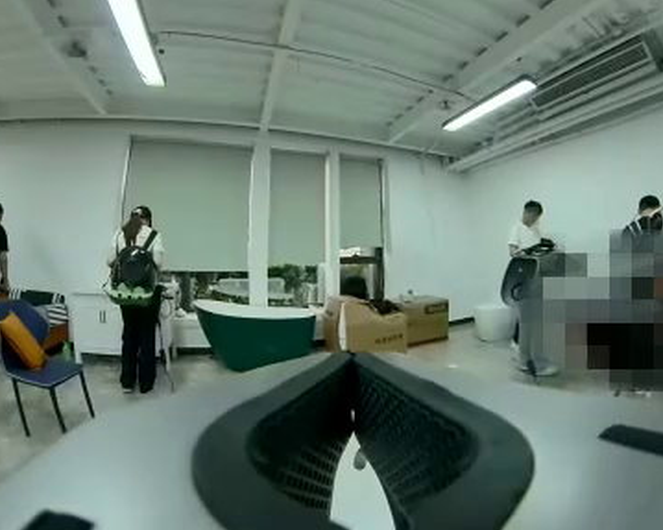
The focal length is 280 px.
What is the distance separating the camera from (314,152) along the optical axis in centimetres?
332.0

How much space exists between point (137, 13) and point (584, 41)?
10.532 ft

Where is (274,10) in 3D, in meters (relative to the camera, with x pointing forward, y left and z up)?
(1.395, 0.420, 1.690)

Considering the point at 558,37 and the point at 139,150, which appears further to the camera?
the point at 139,150

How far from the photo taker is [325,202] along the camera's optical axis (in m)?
3.399

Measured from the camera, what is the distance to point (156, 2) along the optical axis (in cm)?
118.5

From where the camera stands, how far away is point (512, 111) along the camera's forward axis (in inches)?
103.10

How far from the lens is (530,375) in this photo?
2.093 metres

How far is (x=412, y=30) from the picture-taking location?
156.3 centimetres

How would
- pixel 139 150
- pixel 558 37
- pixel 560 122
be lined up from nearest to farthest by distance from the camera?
pixel 558 37 → pixel 560 122 → pixel 139 150

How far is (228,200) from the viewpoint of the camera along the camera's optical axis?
3076 mm

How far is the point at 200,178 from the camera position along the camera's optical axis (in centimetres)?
295.2

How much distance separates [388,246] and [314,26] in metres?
2.673

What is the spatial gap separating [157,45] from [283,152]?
1858mm

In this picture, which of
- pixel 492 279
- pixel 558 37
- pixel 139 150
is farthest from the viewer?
pixel 492 279

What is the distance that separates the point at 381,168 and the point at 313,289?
1.857m

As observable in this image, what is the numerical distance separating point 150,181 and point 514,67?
393.4 cm

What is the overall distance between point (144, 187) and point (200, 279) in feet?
3.989

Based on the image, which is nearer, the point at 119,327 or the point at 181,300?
the point at 119,327

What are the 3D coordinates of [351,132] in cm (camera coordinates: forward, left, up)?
(317.7, -24.2, 164.0)

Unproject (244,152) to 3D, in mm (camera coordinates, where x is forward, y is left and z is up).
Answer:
(3100, 1061, 1328)

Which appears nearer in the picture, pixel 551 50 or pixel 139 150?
pixel 551 50

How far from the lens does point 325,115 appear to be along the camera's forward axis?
3.024 m
